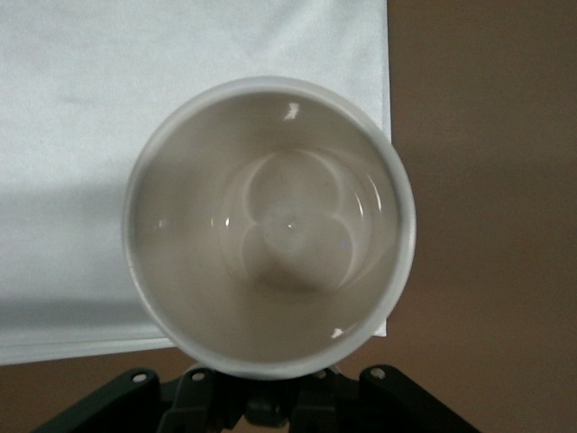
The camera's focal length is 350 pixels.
To back away from the shiny white cloth at <95, 72>, should the gripper move toward the left or right side of the image?
a) right
b) left
a) right
To move the shiny white cloth at <95, 72> away from the middle of the image, do I slide it right or left?
a) right
b) left
b) left
